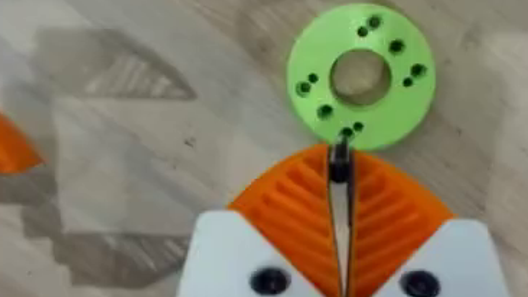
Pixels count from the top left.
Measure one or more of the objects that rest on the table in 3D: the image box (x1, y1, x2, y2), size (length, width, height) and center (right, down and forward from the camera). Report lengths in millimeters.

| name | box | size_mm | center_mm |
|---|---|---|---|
| light green plastic ring | [287, 3, 436, 150] | [86, 83, 19] | [59, -44, 315] |

